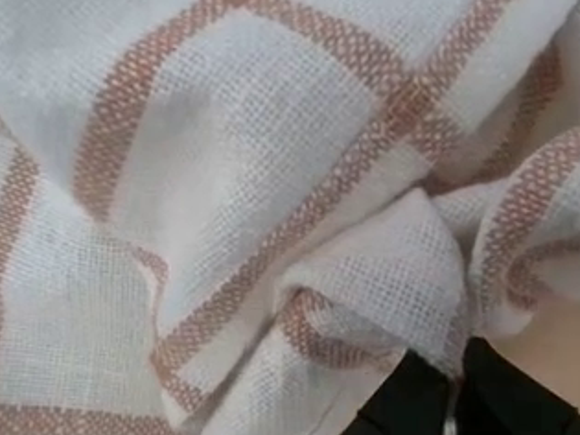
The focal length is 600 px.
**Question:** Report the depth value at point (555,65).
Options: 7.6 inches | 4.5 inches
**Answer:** 4.5 inches

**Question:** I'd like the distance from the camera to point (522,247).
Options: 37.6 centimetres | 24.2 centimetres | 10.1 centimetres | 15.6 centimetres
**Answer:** 10.1 centimetres

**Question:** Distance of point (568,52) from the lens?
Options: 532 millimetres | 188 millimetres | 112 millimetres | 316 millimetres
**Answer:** 112 millimetres

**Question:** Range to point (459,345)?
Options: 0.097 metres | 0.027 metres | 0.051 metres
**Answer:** 0.097 metres

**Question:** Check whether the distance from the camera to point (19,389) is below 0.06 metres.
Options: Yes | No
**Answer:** No

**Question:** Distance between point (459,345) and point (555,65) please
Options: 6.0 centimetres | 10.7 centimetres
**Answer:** 6.0 centimetres

